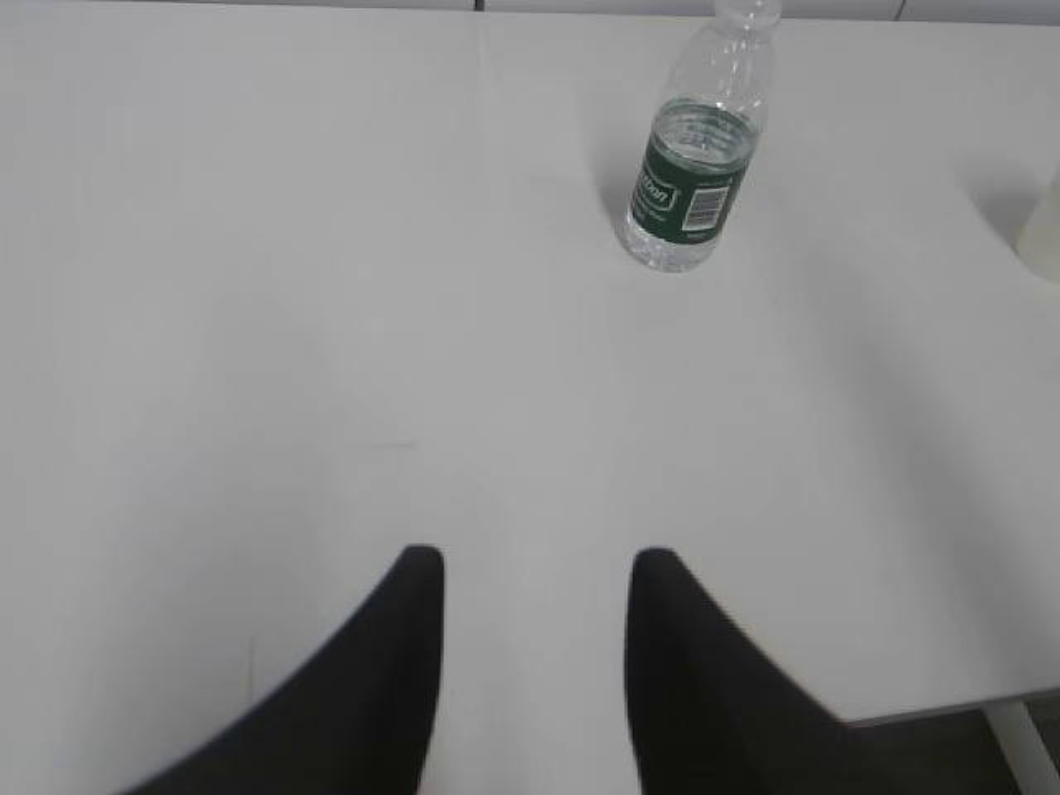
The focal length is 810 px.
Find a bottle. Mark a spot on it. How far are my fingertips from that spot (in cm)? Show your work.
Where the fingertips would meet: at (545, 584), depth ≈ 12.0 cm
Bottle: at (708, 123), depth ≈ 42.3 cm
Forward = object depth - fingertip depth = 42.3 - 12.0 = 30.3 cm
Right of the fingertips ≈ 9.0 cm
Down from the fingertips ≈ -15.9 cm
Straight-line distance = sqrt(forward^2 + right^2 + down^2) = sqrt(30.3^2 + 9.0^2 + (-15.9)^2) = 35.4 cm
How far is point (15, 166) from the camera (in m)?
0.493
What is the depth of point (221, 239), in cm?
47.3
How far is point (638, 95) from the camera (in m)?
0.616
